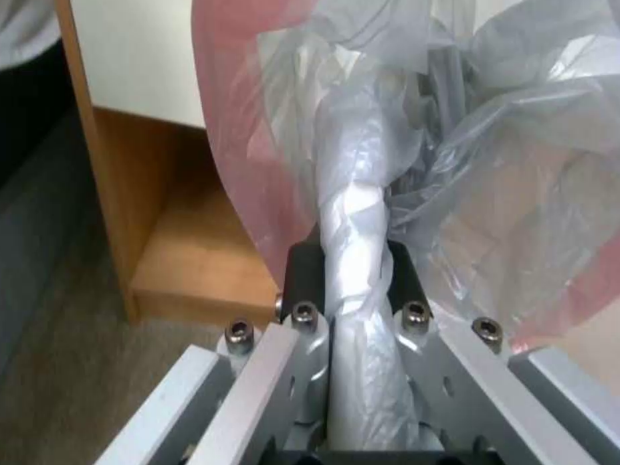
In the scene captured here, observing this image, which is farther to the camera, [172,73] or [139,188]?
[139,188]

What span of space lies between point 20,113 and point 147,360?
0.281 meters

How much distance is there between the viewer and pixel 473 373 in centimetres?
7.4

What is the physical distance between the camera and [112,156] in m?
0.362

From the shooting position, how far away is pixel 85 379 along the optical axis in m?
0.448

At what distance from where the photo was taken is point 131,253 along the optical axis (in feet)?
1.517

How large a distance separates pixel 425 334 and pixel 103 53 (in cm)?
31.9

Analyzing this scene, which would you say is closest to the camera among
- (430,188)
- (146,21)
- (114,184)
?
(430,188)

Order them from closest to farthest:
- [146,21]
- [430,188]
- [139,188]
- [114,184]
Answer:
[430,188], [146,21], [114,184], [139,188]

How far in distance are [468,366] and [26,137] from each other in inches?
19.41

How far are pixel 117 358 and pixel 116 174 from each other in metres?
0.217

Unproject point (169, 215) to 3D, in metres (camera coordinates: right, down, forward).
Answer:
(-0.239, -0.021, 0.556)

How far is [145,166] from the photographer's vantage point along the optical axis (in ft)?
1.522

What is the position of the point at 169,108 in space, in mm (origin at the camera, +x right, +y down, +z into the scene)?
(-134, -88, 310)

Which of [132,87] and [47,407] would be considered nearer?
[132,87]

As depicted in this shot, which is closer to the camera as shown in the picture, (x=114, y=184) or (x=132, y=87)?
(x=132, y=87)

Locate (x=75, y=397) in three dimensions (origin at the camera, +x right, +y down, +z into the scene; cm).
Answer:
(-31.3, 16.5, 43.3)

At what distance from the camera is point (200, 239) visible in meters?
0.540

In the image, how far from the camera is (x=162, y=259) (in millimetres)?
505

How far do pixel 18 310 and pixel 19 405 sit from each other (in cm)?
9.2

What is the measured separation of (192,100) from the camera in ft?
0.996

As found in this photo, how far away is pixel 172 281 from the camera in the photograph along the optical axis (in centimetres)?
48.8

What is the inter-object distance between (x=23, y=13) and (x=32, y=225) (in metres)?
0.219
